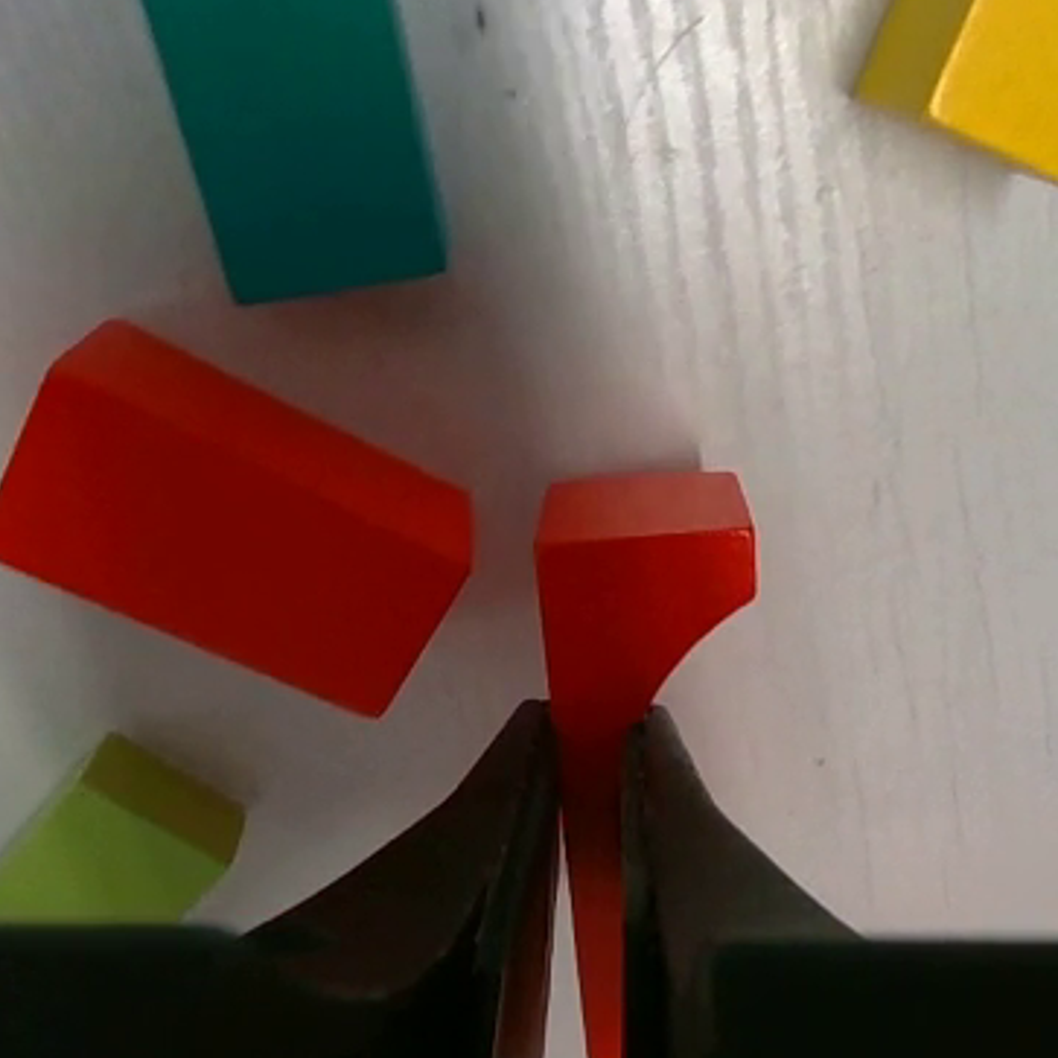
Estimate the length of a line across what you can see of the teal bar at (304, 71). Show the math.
True size: about 2.5 cm
Endpoints: (174, 104), (403, 47)
Size in the image = sqrt((403 - 174)^2 + (104 - 47)^2) = 236 px
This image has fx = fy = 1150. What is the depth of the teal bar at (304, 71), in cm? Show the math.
Depth = focal length * true size / size in the image = 1150 * 2.5 / 236 = 12.2 cm
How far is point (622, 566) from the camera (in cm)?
12.8
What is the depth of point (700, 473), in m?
0.149
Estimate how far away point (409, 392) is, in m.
0.149
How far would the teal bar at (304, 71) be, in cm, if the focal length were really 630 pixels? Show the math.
Depth = focal length * true size / size in the image = 630 * 2.5 / 236 = 6.7 cm
